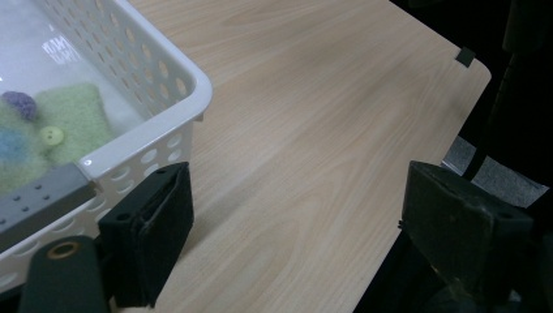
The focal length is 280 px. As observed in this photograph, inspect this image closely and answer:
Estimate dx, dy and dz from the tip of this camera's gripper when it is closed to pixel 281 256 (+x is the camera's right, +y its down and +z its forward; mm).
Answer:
(-7, 56, 68)

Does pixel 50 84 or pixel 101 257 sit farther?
pixel 50 84

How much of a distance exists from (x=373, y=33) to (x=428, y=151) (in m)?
0.187

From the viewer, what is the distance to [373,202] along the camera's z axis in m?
0.223

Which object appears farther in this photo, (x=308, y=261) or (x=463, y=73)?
(x=463, y=73)

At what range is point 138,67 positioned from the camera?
16.7 cm

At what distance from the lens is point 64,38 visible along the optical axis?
0.759ft

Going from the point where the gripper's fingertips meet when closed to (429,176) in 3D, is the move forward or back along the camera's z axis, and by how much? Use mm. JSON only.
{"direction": "back", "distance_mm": 34}

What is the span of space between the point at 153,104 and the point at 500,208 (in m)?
0.179

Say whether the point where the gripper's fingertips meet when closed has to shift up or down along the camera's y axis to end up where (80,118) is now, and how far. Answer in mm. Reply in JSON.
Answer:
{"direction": "up", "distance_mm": 29}

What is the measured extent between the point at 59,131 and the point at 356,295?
199 mm

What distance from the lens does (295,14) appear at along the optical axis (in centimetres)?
34.4

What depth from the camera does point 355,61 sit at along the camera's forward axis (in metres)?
0.322

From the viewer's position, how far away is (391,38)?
37.3cm

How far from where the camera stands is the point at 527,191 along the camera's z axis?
1.169 meters

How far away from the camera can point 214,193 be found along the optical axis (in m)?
0.193

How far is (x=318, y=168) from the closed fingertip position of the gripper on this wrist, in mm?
116

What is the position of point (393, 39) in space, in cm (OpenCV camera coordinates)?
(15.5, -15.5, 37.3)

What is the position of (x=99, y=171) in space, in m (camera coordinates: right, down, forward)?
(-0.061, 0.005, 0.097)

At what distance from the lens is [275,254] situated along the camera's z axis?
0.181 metres

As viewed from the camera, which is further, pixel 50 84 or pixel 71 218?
pixel 50 84

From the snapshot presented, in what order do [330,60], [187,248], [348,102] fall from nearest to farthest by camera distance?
[187,248] → [348,102] → [330,60]

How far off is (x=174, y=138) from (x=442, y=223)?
12.4 cm

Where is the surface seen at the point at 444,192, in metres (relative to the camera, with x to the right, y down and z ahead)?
(0.043, 0.009, 0.073)

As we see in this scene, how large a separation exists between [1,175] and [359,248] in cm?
20.2

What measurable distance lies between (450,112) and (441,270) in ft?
0.974

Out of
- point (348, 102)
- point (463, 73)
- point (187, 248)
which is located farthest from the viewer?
point (463, 73)
